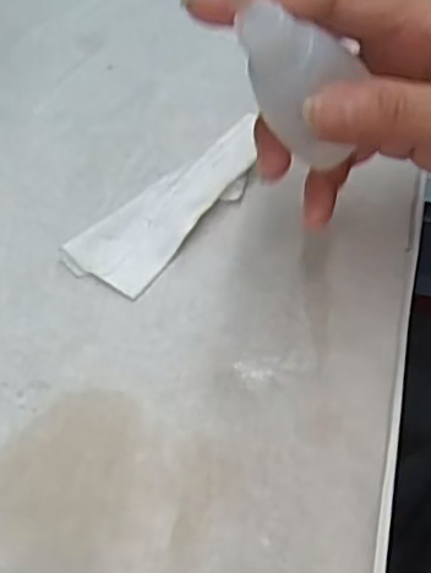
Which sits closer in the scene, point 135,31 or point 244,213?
point 244,213

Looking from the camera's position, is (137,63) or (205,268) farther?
(137,63)

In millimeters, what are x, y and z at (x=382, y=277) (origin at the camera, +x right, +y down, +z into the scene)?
(62, -3, 285)

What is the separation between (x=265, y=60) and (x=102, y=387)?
12.1cm

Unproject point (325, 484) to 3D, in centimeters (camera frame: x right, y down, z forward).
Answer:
(3.5, 6.4, 24.5)

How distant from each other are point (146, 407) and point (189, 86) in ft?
0.487

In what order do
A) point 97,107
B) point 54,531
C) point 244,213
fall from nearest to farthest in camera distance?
point 54,531
point 244,213
point 97,107

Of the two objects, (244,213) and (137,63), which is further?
(137,63)

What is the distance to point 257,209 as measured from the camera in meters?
0.296

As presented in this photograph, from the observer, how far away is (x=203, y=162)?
0.301 metres

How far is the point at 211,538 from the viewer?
23.6cm

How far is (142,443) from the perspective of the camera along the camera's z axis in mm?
255

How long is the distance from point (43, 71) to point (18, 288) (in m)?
0.113

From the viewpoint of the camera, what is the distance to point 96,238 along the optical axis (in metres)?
0.292

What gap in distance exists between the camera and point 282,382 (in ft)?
0.861

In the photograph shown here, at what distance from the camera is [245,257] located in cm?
29.1

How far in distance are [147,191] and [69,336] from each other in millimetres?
64

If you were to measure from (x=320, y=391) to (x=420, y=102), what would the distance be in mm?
100

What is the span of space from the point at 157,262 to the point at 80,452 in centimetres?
7.6

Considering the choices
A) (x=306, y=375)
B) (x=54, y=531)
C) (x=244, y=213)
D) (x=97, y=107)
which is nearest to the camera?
(x=54, y=531)

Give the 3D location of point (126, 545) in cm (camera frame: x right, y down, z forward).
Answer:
(-2.7, 8.0, 23.7)

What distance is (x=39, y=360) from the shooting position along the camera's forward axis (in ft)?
0.893

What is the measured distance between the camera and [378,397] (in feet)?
0.850
